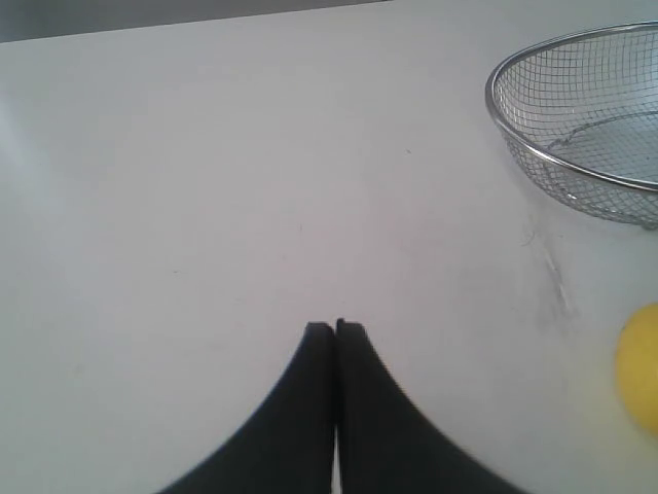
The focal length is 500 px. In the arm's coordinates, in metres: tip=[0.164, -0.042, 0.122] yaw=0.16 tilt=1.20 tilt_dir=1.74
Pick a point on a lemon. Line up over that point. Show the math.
Lemon: at (643, 364)
Going straight down, the gripper lands: below the image
Offset right in the image ≈ 0.133 m
Offset up in the image ≈ 0.057 m
Image right, in the arm's axes = (cos(yaw), sin(yaw)) = (cos(0.16), sin(0.16)) = (0.987, 0.159)
Image up, in the arm's axes = (-sin(yaw), cos(yaw)) = (-0.159, 0.987)
Move = offset right × image right + offset up × image up = 0.133 × (0.987, 0.159) + 0.057 × (-0.159, 0.987) = (0.122, 0.077) m
Target = tip + move = (0.164, -0.042) + (0.122, 0.077) = (0.286, 0.035) m
Distance to move = √(0.122² + 0.077²) = 0.144 m
Lined up to begin with (within 0.02 m)? 0.144 ≥ 0.02, so no
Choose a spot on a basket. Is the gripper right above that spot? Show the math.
Basket: at (496, 103)
Going straight down, the gripper lands: below the image
Offset right in the image ≈ 0.114 m
Offset up in the image ≈ 0.254 m
Image right, in the arm's axes = (cos(yaw), sin(yaw)) = (cos(0.16), sin(0.16)) = (0.987, 0.159)
Image up, in the arm's axes = (-sin(yaw), cos(yaw)) = (-0.159, 0.987)
Move = offset right × image right + offset up × image up = 0.114 × (0.987, 0.159) + 0.254 × (-0.159, 0.987) = (0.072, 0.269) m
Target = tip + move = (0.164, -0.042) + (0.072, 0.269) = (0.236, 0.227) m
Distance to move = √(0.072² + 0.269²) = 0.278 m
Lined up (within 0.02 m)? 0.278 ≥ 0.02, so no
